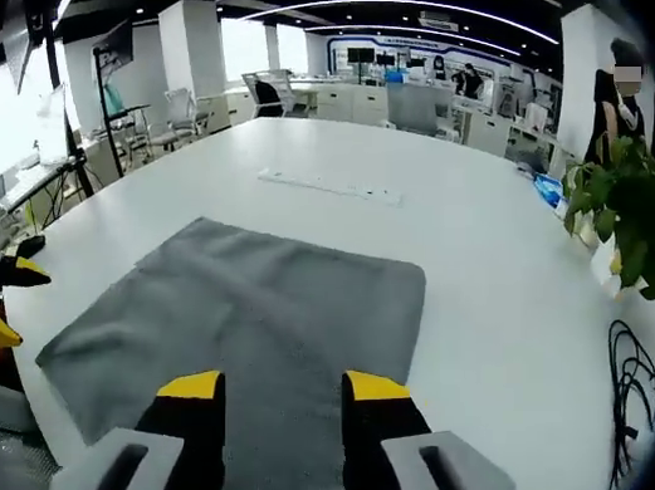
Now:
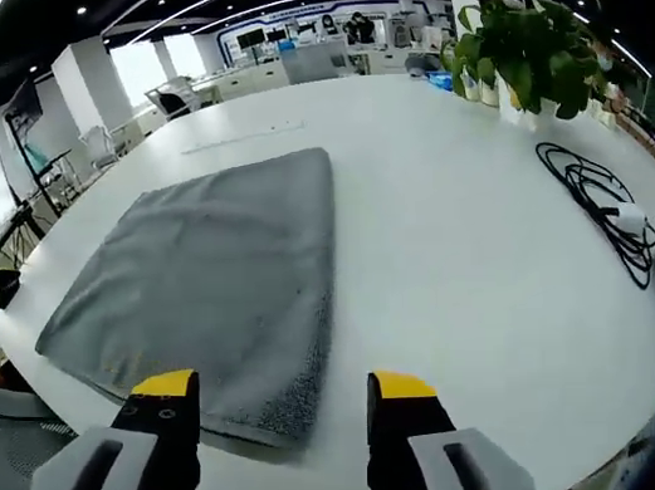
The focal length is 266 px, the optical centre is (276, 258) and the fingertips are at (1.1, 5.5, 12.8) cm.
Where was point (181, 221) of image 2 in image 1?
[232, 304]
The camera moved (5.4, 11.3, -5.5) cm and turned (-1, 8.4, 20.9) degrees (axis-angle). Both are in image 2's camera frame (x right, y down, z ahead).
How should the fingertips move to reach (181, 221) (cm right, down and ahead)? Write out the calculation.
Match in image 1: (232, 304)
Lens distortion: small
Corrected for the turn = (232, 304) rotated by (1, -8.4, -20.9) degrees = (211, 321)
Shift in y = 321 − 221 = 100 px
Pixels from centre = 321 − 258 = 63 px
Depth = (focal length × move down − pixels from centre × move ahead) ÷ shift = (266 × 11.3 − 63 × (-5.5)) ÷ 100 = (3005.8 − (-346.5)) ÷ 100 = 3352.3 ÷ 100 = 33.5 cm
Right of the camera ≈ -12.6 cm
Down from the camera ≈ -4.9 cm
From the fingertips = (right, down, depth) − fingertips = (-12.6, -4.9, 33.5) − (1.1, 5.5, 12.8) = (-13.7, -10.4, 20.7) cm
Between the fingers? no
